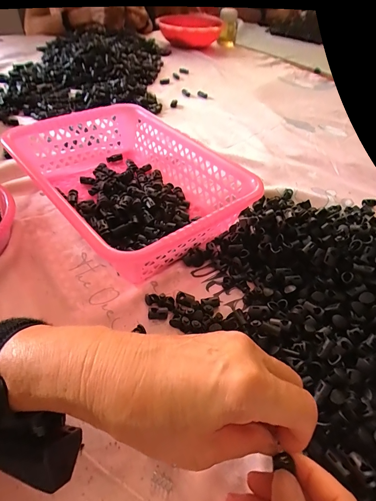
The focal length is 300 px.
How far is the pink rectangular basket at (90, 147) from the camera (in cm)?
40.6
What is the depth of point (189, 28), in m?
1.067
